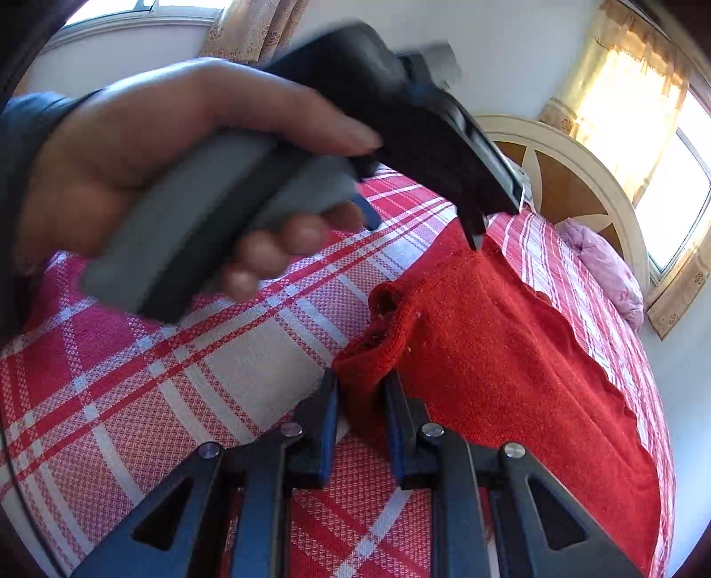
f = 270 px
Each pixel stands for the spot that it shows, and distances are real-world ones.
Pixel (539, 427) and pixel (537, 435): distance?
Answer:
0.005 m
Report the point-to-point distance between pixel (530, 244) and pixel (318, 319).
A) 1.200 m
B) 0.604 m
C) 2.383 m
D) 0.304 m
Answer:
B
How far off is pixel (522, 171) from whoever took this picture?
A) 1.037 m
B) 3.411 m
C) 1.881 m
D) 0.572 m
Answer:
A
